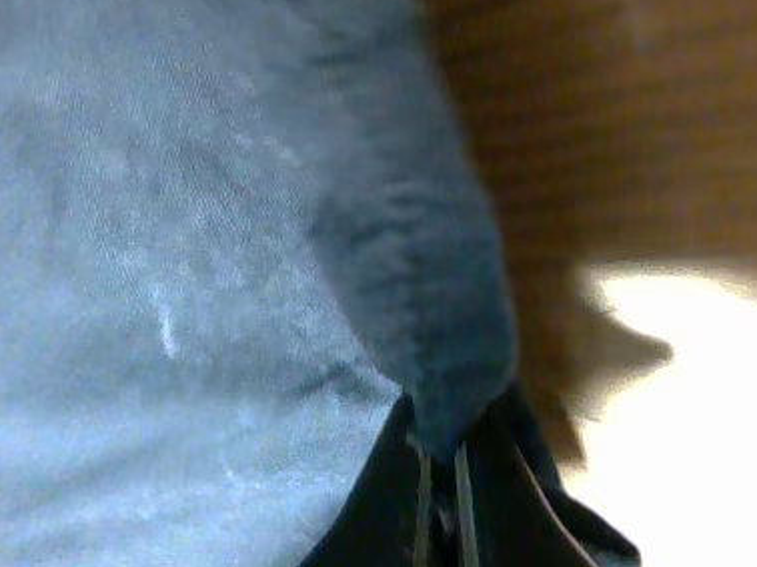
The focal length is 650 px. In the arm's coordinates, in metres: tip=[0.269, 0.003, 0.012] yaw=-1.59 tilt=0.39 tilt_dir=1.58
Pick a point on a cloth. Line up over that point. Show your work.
Cloth: at (151, 227)
Where the gripper would land: (493, 347)
Offset right in the picture: about -0.067 m
Offset up in the picture: about 0.015 m
Picture right, in the arm's axes = (cos(yaw), sin(yaw)) = (cos(-1.59), sin(-1.59)) = (-0.019, -1.000)
Picture up, in the arm's axes = (-sin(yaw), cos(yaw)) = (1.000, -0.019)
Move = offset right * picture right + offset up * picture up = -0.067 * (-0.019, -1.000) + 0.015 * (1.000, -0.019) = (0.016, 0.067) m
Goal = tip + move = (0.269, 0.003) + (0.016, 0.067) = (0.285, 0.070) m
Distance to move = sqrt(0.016^2 + 0.067^2) = 0.069 m
Lined up already (within 0.02 m)? 0.069 >= 0.02, so no
